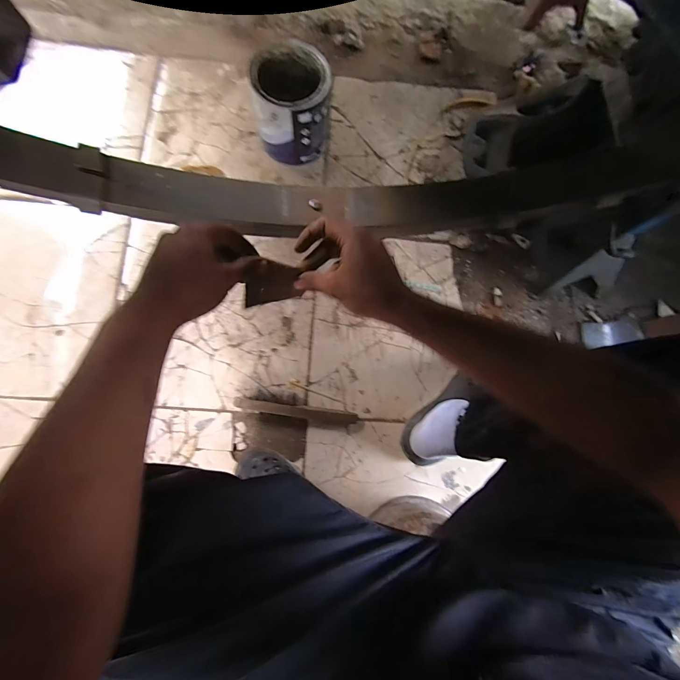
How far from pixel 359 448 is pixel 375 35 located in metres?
0.929

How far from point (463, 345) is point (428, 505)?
42.3cm

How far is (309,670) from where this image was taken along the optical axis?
0.911ft

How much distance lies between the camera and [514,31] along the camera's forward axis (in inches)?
30.74

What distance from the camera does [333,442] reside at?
2.092 ft

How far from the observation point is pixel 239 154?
716 mm

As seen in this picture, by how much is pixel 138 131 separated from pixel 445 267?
2.348 ft

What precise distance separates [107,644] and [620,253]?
0.823 m

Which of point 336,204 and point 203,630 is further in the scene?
point 336,204

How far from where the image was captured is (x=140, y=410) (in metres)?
0.223

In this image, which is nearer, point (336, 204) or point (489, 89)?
point (336, 204)

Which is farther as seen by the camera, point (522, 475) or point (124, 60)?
point (124, 60)

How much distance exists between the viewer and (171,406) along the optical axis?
24.87 inches

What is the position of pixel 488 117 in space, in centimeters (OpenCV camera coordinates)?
(30.4, -45.4, 66.8)

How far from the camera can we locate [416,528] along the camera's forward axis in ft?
1.691

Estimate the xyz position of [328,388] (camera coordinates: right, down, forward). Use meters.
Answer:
(-0.024, 0.098, 0.662)

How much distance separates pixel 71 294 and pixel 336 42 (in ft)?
2.668

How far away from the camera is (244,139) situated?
0.723m

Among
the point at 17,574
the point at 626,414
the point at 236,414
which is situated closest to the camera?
the point at 17,574

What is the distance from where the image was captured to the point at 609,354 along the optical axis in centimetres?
27.3

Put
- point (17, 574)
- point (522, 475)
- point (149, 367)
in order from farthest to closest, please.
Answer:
point (522, 475)
point (149, 367)
point (17, 574)

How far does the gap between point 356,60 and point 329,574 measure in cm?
99.0

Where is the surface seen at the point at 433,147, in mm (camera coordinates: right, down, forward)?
(213, -440, 750)
